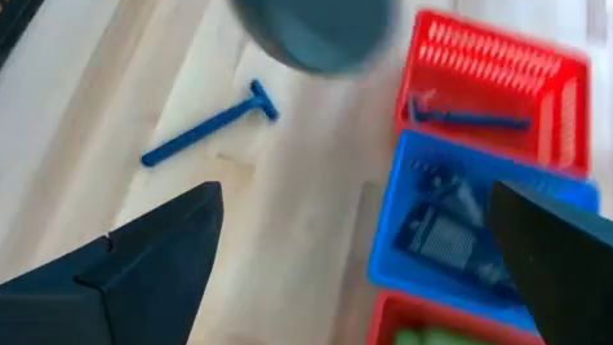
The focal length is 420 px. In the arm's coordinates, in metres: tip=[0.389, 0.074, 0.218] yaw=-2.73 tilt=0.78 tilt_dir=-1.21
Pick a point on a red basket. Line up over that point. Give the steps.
Red basket: at (480, 70)
Spot straight below the gripper: (324, 281)
Error right in the picture ≈ 0.142 m
Error up in the picture ≈ 0.183 m
Picture right, in the arm's axes = (cos(yaw), sin(yaw)) = (cos(-2.73), sin(-2.73)) = (-0.916, -0.400)
Picture up, in the arm's axes = (-sin(yaw), cos(yaw)) = (0.400, -0.916)
Move = error right × picture right + error up × picture up = 0.142 × (-0.916, -0.400) + 0.183 × (0.400, -0.916) = (-0.057, -0.224) m
Goal = tip + move = (0.389, 0.074) + (-0.057, -0.224) = (0.332, -0.150) m
Length of the move = √((-0.057)² + (-0.224)²) = 0.231 m
Lined up before moving (within 0.02 m)? 0.231 ≥ 0.02, so no
